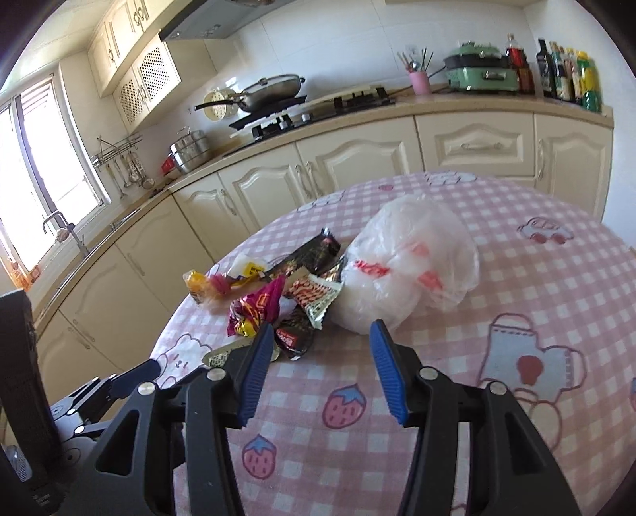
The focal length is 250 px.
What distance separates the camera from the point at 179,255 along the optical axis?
118.6 centimetres

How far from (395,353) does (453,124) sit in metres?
0.742

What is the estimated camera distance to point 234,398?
0.070 meters

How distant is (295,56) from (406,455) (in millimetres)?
1502

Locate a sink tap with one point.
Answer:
(82, 247)

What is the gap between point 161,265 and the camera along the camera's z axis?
3.553ft

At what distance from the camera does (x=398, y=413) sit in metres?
0.069

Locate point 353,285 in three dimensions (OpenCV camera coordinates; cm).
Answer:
(2.3, 1.4, 17.1)

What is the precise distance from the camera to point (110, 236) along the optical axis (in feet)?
2.658

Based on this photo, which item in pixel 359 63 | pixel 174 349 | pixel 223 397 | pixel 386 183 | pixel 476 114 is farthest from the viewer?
pixel 359 63

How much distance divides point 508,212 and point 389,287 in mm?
189

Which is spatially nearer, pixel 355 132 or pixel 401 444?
pixel 401 444

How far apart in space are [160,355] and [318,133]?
0.749 m

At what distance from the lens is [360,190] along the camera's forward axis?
0.362 metres

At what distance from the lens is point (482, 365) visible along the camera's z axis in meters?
0.122

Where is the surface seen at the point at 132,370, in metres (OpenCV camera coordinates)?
(-0.157, 0.088, 0.146)

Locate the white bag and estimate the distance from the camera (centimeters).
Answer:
(409,270), 15.2 centimeters

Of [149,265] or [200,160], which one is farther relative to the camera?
[200,160]

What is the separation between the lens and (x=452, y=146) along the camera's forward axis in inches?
23.79
